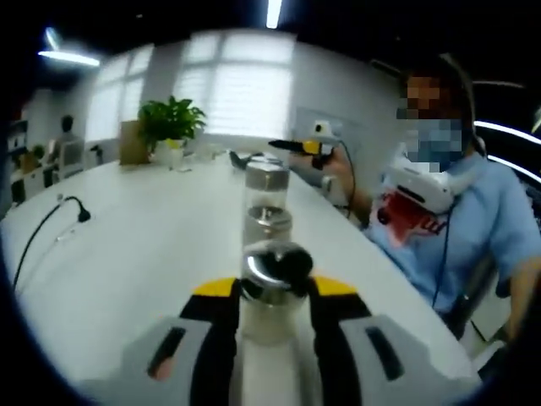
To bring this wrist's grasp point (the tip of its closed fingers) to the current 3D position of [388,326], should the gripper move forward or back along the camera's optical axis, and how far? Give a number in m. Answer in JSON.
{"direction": "back", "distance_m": 0.075}

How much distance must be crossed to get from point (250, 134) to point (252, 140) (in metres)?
0.102

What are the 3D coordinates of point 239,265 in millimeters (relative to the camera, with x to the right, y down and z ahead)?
(-46, 82, 212)

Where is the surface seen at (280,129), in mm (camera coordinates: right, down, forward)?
(63, -974, 2282)

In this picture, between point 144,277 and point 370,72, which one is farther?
point 370,72

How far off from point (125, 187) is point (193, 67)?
2517 mm

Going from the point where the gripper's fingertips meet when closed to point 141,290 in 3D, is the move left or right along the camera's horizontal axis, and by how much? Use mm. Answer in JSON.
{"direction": "left", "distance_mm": 143}

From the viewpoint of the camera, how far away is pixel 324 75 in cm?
205.1

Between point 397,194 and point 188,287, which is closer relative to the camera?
point 188,287

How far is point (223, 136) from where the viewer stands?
7.271 ft

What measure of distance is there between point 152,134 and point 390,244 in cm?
99.1

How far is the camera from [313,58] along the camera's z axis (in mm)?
1953

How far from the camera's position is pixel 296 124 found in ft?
6.607

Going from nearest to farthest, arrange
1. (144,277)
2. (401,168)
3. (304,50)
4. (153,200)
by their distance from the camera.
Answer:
1. (144,277)
2. (401,168)
3. (153,200)
4. (304,50)

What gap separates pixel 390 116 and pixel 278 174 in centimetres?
319.3

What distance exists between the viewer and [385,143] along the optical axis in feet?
7.915

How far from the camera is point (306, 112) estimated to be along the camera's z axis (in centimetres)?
194.5

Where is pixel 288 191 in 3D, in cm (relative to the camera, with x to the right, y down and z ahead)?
(4.1, -3.0, 56.0)

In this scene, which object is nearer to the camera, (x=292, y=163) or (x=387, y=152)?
(x=292, y=163)

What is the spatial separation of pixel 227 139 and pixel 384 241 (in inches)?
90.85

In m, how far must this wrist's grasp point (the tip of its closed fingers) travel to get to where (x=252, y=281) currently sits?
0.032

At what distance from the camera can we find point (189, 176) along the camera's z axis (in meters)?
0.608

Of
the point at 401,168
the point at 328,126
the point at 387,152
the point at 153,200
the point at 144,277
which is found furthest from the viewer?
the point at 387,152

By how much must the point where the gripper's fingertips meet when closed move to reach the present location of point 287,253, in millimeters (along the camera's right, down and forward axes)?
(11, -16, -11)

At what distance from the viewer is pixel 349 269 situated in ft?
0.731

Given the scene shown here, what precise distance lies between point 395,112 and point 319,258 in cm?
329.2

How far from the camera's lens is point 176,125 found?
2.368 ft
